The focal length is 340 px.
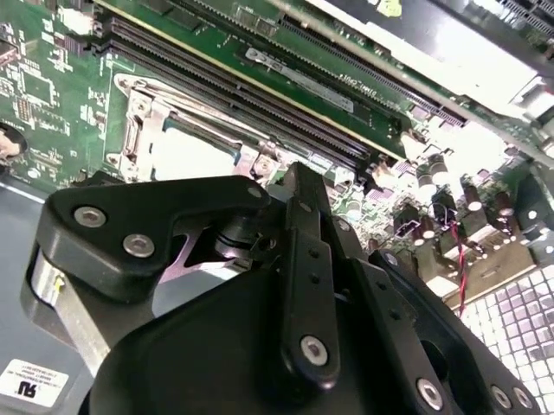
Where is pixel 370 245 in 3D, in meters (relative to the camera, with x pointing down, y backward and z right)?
(0.026, -0.215, 0.060)

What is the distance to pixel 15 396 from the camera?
0.175 m

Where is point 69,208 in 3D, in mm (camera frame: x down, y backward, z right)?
(1, -73, -44)

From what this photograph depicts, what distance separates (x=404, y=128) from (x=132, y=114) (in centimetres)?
13.5

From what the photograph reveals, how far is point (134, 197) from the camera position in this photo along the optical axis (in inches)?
3.38

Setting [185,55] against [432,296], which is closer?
[432,296]

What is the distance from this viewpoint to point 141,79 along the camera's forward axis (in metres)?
0.167

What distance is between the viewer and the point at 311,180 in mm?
146

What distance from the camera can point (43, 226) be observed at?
2.78 inches

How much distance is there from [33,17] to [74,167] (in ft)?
0.303

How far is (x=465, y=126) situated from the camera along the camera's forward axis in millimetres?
156

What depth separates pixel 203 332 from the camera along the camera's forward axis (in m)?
0.066

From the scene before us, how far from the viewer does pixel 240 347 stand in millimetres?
67

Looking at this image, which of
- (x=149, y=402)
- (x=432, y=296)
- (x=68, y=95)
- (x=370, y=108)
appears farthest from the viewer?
(x=68, y=95)

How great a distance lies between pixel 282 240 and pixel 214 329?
39 mm

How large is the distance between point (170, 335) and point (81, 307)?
2.1cm

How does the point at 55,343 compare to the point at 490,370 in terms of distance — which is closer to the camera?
the point at 490,370

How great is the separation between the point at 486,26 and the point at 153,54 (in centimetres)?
13.8

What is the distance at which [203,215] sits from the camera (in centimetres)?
9.6

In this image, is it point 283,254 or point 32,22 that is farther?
point 32,22

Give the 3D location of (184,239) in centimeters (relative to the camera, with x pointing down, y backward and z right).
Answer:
(1.0, -9.9, -2.6)

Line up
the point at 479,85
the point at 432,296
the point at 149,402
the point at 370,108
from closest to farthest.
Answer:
the point at 149,402 < the point at 479,85 < the point at 432,296 < the point at 370,108

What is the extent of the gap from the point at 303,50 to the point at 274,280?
0.338 feet
